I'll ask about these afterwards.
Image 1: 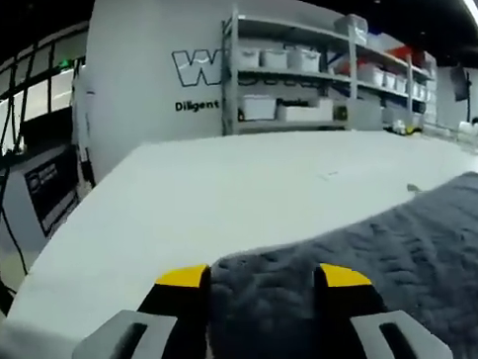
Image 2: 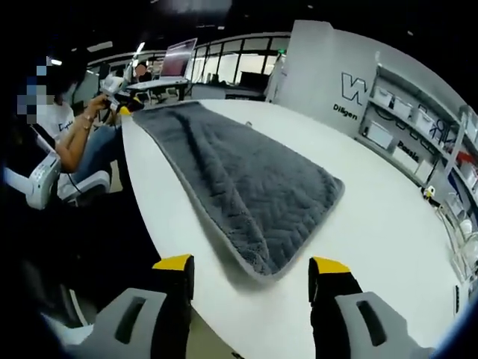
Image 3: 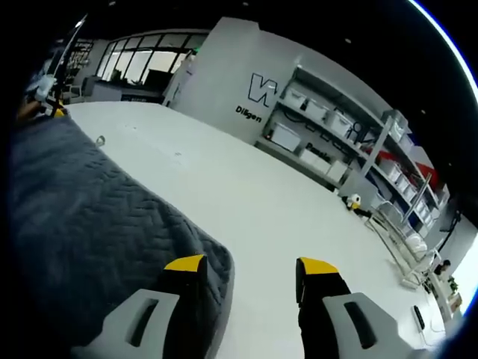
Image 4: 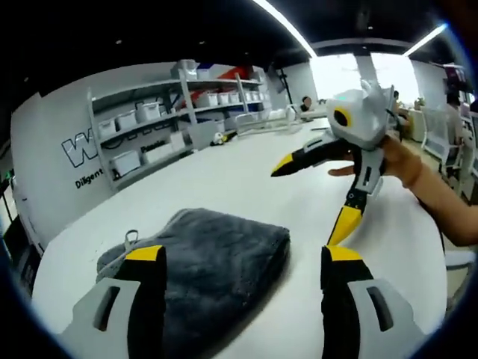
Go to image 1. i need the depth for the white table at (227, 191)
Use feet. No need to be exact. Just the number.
1

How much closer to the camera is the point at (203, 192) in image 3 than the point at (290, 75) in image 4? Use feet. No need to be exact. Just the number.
15

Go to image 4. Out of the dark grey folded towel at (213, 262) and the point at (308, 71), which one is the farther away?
point at (308, 71)

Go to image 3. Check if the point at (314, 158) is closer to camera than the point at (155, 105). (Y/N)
N

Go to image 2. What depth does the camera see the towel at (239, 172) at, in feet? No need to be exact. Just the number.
1

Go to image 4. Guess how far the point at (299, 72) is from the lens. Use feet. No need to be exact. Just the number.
15

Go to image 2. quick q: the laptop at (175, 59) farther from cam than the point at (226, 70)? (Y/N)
N

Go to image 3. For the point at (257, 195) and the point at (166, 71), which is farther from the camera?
point at (166, 71)

